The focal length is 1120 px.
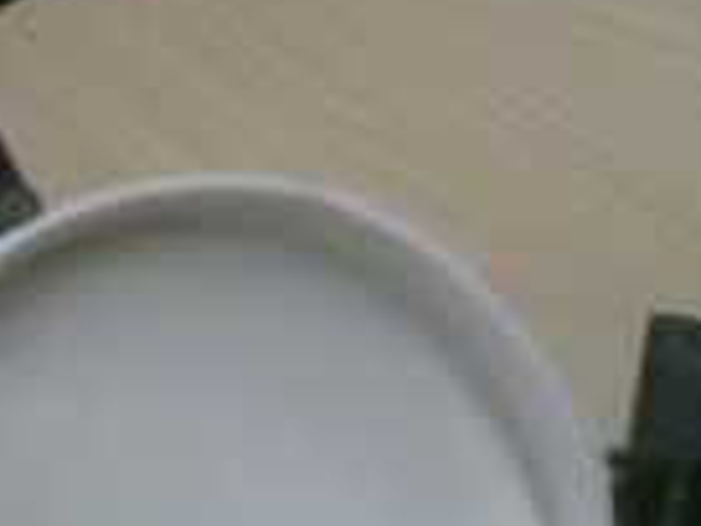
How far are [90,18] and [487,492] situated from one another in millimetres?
406

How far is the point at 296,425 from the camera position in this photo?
0.304 ft

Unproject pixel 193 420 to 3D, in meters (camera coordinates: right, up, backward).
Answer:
(-0.013, -0.013, -0.090)

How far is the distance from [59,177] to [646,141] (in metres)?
0.188

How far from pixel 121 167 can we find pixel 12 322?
30.5 centimetres

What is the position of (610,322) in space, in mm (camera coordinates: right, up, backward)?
(63, -15, -305)

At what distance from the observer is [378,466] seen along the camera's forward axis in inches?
3.70

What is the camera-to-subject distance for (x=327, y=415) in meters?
0.093

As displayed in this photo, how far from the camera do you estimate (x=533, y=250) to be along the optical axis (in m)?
0.328

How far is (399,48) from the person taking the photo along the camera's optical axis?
0.409m

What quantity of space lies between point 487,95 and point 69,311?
1.004ft

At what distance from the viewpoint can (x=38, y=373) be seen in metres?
0.087

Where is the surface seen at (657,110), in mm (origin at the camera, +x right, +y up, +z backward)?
(88, 45, -363)

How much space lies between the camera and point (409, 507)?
94mm

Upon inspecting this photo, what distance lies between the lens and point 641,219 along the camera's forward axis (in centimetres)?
33.1

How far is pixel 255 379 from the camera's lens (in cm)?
9.2
